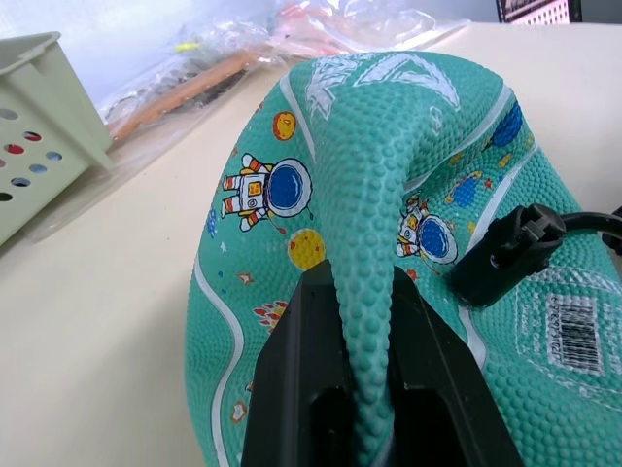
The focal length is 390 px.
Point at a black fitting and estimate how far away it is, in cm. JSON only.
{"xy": [504, 253], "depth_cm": 11.3}
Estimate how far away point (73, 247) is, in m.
0.312
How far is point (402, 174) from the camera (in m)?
0.069
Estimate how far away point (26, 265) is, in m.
0.304
